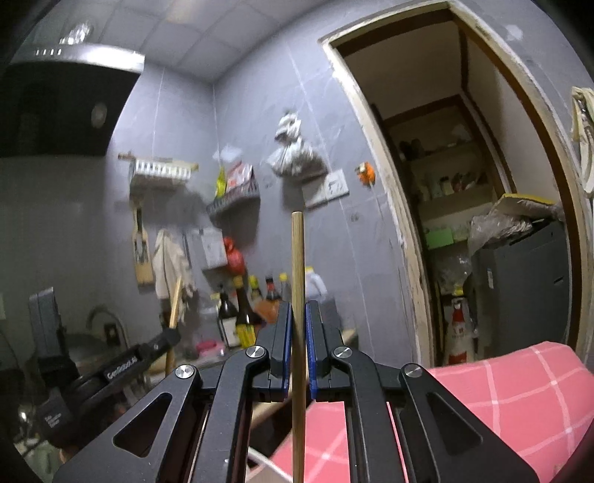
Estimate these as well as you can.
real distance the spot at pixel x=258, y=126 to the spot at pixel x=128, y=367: 1078mm
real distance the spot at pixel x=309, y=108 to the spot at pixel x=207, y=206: 635mm
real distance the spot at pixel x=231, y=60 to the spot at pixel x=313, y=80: 727mm
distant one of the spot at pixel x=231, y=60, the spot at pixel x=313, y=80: the spot at pixel x=231, y=60
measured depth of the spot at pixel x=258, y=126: 961mm
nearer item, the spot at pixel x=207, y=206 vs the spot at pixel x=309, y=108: the spot at pixel x=309, y=108
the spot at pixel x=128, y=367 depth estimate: 110mm
